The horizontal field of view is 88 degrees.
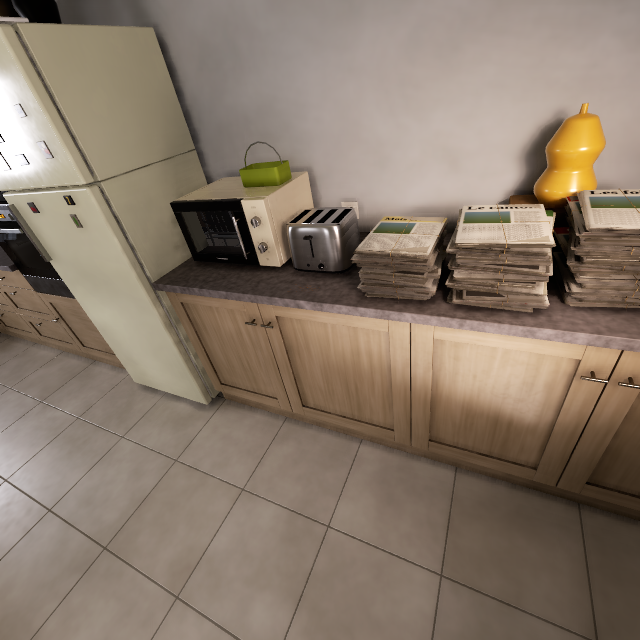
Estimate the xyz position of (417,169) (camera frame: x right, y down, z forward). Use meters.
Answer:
(0.408, -0.629, 1.380)

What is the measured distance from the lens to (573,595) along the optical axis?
1.13 m

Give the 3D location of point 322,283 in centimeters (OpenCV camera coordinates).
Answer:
(1.0, -14.4, 130.0)

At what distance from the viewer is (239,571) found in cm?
134.9

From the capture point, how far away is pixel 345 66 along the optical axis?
127.1cm

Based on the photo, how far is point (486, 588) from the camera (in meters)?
1.18

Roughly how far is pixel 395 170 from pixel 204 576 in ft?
6.15

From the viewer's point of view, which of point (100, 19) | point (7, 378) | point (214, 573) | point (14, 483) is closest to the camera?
point (214, 573)

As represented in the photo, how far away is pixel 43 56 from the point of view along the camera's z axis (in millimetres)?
1129

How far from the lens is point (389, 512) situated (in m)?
1.44

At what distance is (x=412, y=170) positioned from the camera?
139.0 centimetres

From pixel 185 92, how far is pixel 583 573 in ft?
8.52

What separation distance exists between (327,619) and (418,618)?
32.0cm

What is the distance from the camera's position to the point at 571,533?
4.162 ft

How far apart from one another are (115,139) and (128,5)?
2.177ft

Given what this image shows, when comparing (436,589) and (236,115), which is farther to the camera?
(236,115)

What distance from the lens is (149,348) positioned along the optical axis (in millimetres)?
1926

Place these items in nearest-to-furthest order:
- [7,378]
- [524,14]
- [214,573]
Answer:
1. [524,14]
2. [214,573]
3. [7,378]

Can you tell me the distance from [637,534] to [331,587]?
3.817 ft

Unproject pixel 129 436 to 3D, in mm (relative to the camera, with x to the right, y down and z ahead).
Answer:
(-1166, 713, 2020)

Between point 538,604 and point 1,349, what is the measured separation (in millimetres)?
4341

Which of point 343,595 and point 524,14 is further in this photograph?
point 343,595

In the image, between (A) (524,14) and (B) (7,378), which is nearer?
(A) (524,14)
